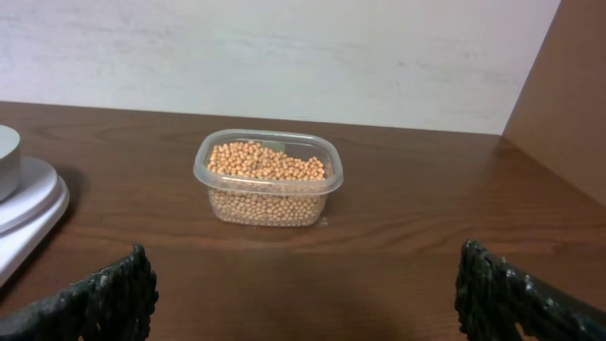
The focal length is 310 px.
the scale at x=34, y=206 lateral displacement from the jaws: Left: 253 millimetres.
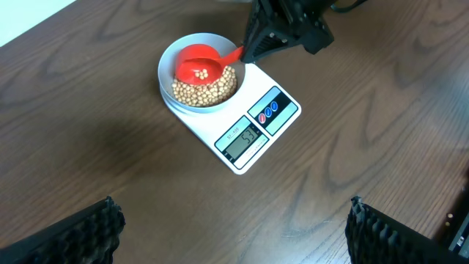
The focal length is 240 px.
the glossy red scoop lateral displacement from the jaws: Left: 48 millimetres.
